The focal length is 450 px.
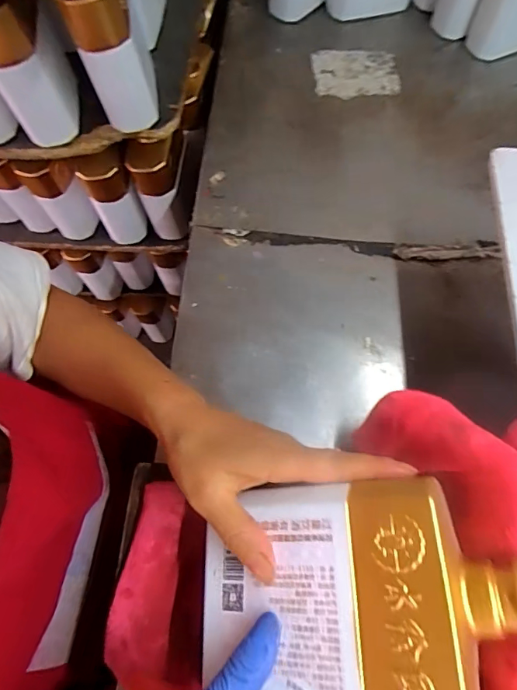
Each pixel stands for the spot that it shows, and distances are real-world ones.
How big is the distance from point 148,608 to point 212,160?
0.450 m

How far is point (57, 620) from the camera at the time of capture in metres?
0.318

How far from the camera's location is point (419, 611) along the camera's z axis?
0.677 feet

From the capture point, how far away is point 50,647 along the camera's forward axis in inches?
12.38

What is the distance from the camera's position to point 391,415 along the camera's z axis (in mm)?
324

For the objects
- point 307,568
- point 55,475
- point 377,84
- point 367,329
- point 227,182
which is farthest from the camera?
point 377,84

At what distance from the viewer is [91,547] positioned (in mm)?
351

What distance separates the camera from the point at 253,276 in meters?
0.453

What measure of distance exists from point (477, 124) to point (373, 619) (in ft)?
1.718

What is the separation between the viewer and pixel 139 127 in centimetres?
52.4

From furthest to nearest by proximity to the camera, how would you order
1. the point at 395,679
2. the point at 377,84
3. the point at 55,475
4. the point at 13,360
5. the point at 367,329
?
the point at 377,84, the point at 367,329, the point at 13,360, the point at 55,475, the point at 395,679

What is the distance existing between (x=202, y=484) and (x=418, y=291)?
0.322 meters

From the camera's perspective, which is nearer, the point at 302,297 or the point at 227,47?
the point at 302,297

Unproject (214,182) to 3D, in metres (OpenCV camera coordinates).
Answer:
(-0.049, -0.183, 0.505)

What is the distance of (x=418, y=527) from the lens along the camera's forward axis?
0.718 ft

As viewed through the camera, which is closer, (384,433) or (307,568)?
(307,568)

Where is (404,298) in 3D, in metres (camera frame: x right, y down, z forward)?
(0.157, -0.050, 0.481)

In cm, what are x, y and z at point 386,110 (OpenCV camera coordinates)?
(15.3, -28.0, 53.6)

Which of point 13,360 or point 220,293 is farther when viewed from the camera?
point 220,293

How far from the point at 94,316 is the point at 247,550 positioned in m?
0.240

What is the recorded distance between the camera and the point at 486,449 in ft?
0.820

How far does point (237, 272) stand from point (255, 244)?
1.67 inches

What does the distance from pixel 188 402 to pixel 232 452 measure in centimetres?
5.7
